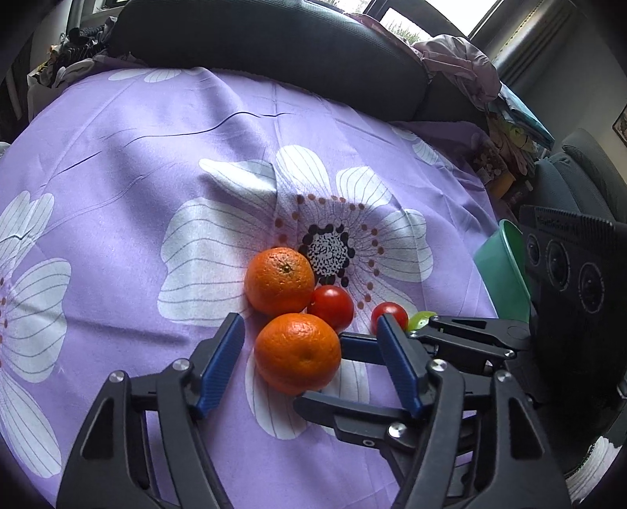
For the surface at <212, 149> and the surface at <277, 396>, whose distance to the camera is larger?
the surface at <212, 149>
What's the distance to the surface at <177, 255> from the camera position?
114mm
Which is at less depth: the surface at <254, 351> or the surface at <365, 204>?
the surface at <254, 351>
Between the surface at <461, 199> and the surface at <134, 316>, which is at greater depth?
the surface at <461, 199>
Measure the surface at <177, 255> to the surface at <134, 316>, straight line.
41mm
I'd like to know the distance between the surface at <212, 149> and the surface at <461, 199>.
401mm
